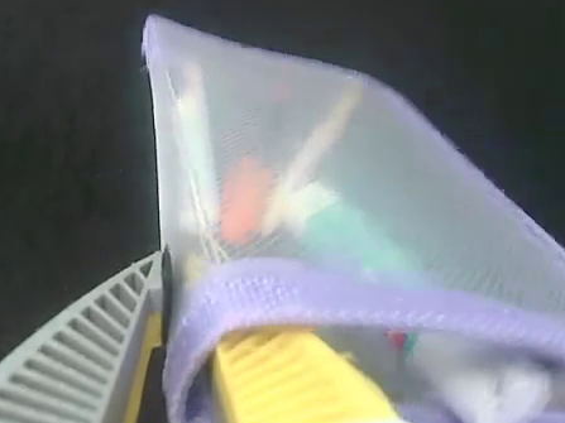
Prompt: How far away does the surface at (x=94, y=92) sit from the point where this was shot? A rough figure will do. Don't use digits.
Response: twenty-eight centimetres

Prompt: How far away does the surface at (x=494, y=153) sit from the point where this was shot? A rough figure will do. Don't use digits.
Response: thirty-two centimetres

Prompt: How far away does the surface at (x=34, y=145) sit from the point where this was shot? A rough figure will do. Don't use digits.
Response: twenty-eight centimetres

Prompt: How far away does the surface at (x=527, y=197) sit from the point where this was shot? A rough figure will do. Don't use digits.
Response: thirty-two centimetres

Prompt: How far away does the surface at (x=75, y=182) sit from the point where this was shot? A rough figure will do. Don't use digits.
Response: twenty-eight centimetres

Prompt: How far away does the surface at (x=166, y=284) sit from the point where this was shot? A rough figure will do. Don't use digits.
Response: twelve centimetres

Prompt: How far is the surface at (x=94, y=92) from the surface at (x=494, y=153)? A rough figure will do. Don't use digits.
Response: twenty-one centimetres

